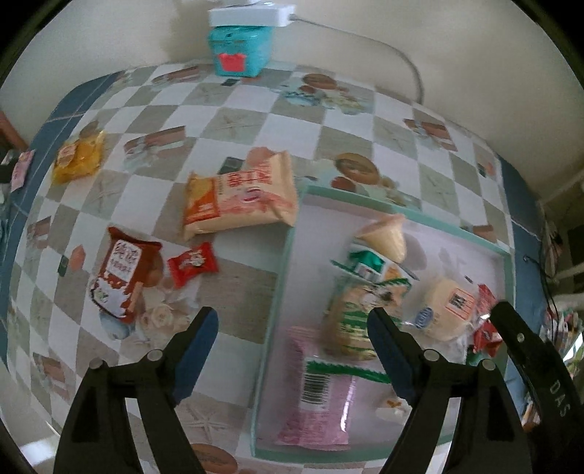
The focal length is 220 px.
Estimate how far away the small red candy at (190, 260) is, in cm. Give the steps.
Real span ≈ 2.3 cm
Endpoints: (186, 250), (197, 276)
Apparent span = √((197 - 186)² + (276 - 250)²) = 28 px
Distance = focal length × real span / apparent span = 220 × 2.3 / 28 = 18.1 cm
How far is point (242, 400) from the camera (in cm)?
15.7
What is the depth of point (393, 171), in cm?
23.2
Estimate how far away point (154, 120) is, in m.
0.226
